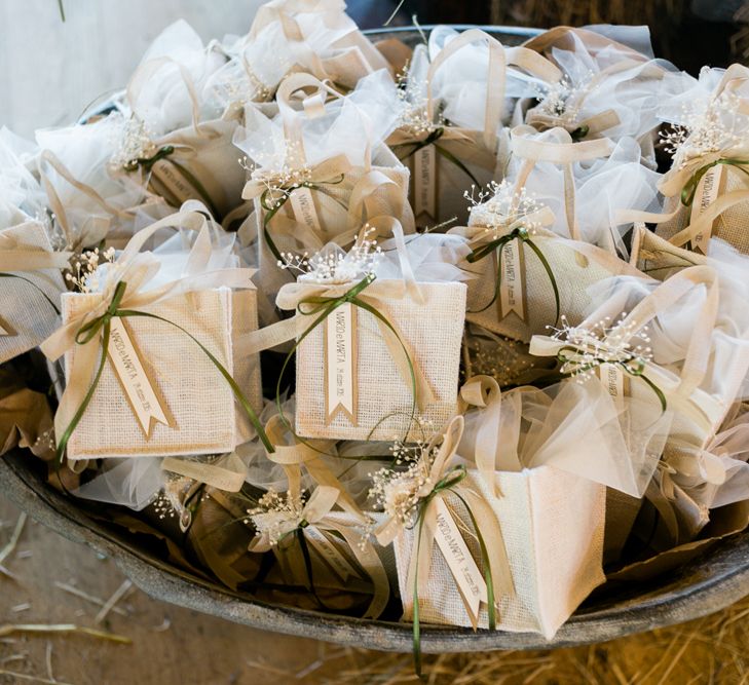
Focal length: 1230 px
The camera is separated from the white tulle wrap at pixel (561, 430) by 70.0cm.
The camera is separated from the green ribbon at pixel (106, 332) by 70.7cm.
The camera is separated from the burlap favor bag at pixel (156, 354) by 71.9cm.
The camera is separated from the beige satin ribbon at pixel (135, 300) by 70.5cm.
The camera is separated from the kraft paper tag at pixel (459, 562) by 71.3cm.
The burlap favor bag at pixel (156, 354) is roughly 12.3cm across.
